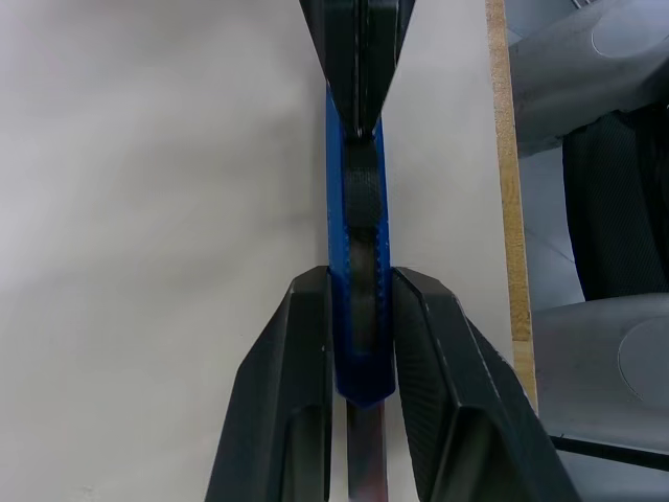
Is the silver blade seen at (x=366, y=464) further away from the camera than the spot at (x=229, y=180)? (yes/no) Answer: no
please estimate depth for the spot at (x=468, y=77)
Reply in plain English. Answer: In camera coordinates, the spot at (x=468, y=77) has a depth of 130 mm.
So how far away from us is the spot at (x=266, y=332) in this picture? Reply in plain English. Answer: In camera coordinates, the spot at (x=266, y=332) has a depth of 72 mm.
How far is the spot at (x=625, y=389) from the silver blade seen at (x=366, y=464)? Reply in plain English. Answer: A straight line from the spot at (x=625, y=389) to the silver blade seen at (x=366, y=464) would be 259 mm long.
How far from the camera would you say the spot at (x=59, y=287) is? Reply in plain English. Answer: The camera sees the spot at (x=59, y=287) at a depth of 108 mm.
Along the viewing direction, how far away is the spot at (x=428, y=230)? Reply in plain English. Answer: In camera coordinates, the spot at (x=428, y=230) has a depth of 115 mm.
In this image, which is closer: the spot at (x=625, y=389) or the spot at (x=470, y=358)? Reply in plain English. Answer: From the camera's viewpoint, the closer of the spot at (x=625, y=389) and the spot at (x=470, y=358) is the spot at (x=470, y=358).
